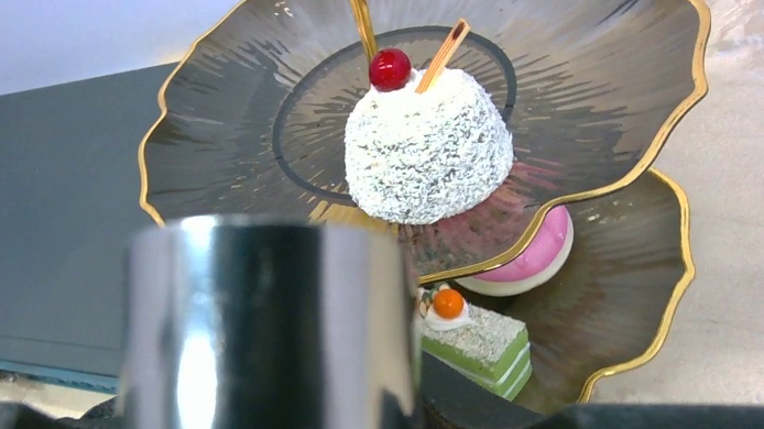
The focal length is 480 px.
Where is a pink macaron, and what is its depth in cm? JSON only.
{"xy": [514, 278], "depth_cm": 23.3}
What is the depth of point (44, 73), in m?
0.574
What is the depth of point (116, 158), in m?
0.381
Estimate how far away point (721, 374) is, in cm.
21.1
